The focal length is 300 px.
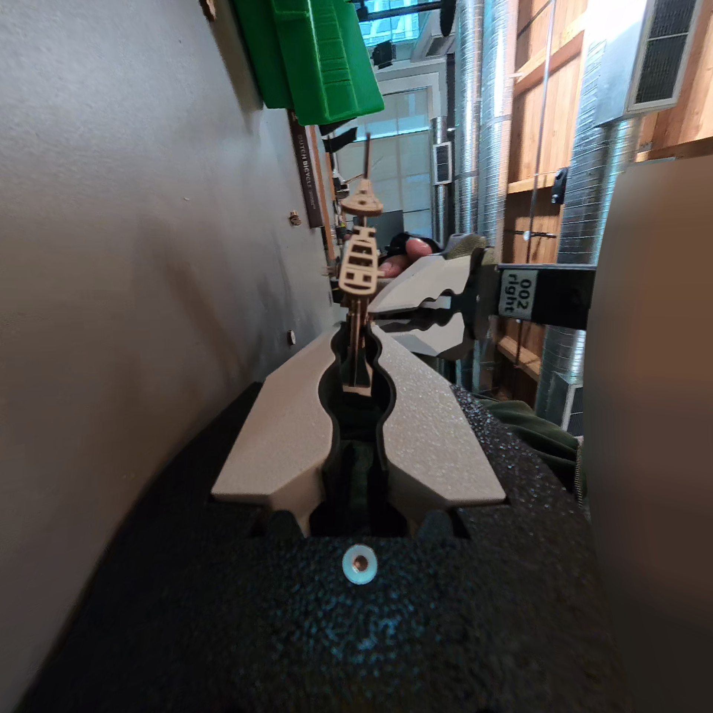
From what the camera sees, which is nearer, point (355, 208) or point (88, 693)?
point (88, 693)

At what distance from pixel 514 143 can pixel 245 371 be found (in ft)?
19.628

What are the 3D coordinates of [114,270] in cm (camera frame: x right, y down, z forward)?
(-5.5, -2.0, 6.8)

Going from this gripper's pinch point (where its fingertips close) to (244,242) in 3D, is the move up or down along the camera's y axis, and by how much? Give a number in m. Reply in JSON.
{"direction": "up", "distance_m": 0.045}

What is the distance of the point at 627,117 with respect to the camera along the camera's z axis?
195.6 centimetres

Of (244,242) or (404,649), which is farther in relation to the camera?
(244,242)

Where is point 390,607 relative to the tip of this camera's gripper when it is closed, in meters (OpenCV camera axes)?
(0.005, 0.053, -0.107)

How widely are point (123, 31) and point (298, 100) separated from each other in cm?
19.2

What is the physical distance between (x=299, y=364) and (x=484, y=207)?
17.264 feet

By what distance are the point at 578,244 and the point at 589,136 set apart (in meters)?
0.750

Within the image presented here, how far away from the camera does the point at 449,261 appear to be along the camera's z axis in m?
0.185

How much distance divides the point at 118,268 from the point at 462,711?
99 mm

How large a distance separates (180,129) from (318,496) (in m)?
0.131

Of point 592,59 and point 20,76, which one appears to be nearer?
point 20,76

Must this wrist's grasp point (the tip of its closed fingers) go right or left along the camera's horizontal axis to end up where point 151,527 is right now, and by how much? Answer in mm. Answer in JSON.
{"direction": "left", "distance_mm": 40}

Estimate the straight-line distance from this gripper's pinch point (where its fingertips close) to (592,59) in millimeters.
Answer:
3231

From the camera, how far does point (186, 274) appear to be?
3.84 inches

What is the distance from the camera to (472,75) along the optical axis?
14.044ft

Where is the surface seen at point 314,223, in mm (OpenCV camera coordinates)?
(-66, -206, 465)

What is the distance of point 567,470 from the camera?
255 mm

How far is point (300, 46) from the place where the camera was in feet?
0.686

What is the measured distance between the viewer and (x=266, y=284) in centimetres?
18.7

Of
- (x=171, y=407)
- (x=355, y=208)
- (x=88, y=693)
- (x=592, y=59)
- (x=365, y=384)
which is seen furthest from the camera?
(x=592, y=59)

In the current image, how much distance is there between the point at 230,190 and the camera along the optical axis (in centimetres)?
14.8

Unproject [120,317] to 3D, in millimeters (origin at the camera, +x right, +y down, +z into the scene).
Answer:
(-53, -9, 68)

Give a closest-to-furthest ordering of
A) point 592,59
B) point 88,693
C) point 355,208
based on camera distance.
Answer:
point 88,693
point 355,208
point 592,59

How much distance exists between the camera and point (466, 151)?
466.5cm
